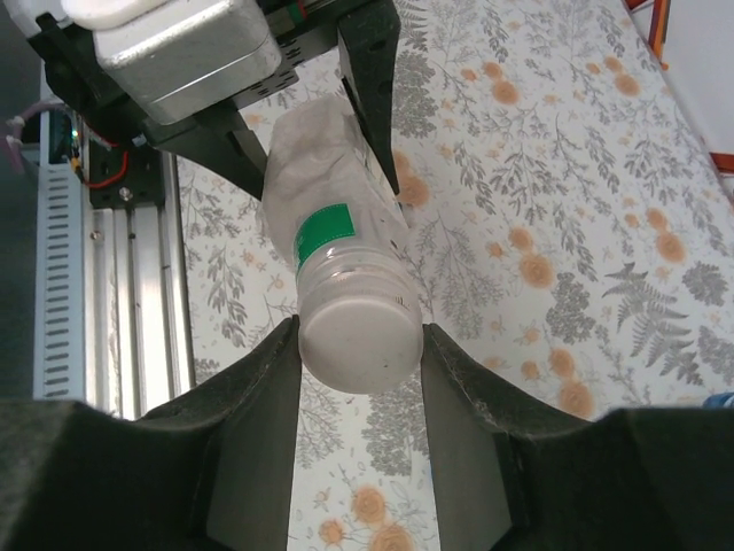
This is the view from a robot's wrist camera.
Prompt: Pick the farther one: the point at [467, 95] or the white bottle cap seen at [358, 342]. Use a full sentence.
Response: Of the point at [467, 95] and the white bottle cap seen at [358, 342], the one sitting further away is the point at [467, 95].

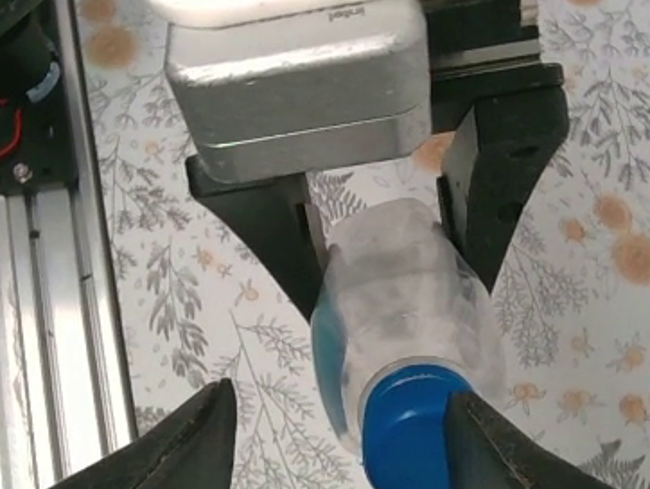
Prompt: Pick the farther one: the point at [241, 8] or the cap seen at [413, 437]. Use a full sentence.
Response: Of the point at [241, 8] and the cap seen at [413, 437], the one sitting further away is the cap seen at [413, 437].

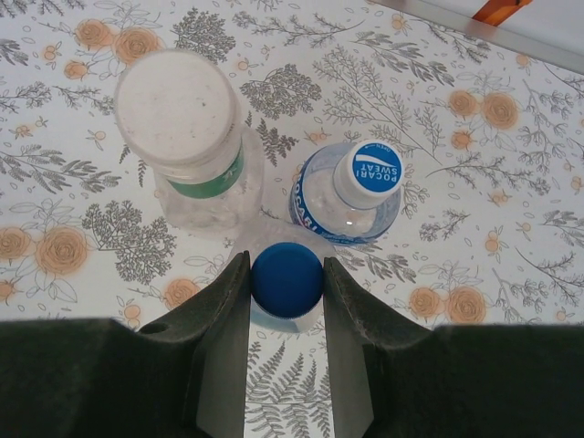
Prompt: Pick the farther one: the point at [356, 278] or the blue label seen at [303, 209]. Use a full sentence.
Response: Of the point at [356, 278] and the blue label seen at [303, 209], the one sitting further away is the point at [356, 278].

